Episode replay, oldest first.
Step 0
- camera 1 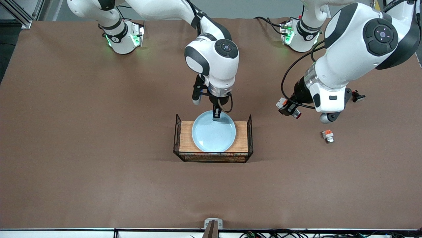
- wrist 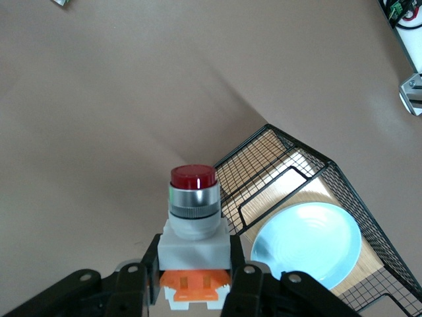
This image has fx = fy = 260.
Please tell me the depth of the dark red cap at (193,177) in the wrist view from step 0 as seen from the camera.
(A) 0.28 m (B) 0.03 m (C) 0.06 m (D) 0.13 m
(D)

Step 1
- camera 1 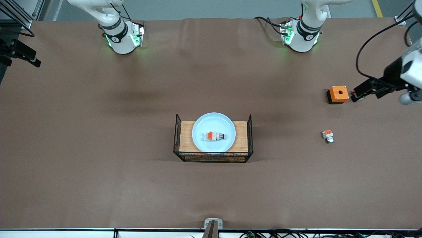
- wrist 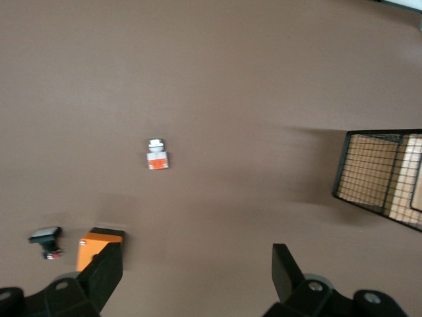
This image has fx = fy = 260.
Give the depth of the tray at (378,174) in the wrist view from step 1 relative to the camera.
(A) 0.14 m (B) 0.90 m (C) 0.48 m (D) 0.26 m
(C)

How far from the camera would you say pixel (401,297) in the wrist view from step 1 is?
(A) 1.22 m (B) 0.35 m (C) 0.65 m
(C)

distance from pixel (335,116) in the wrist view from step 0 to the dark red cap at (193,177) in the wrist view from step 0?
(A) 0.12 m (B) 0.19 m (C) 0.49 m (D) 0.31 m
(C)

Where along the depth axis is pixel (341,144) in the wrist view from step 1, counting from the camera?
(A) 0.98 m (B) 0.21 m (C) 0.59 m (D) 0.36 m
(C)

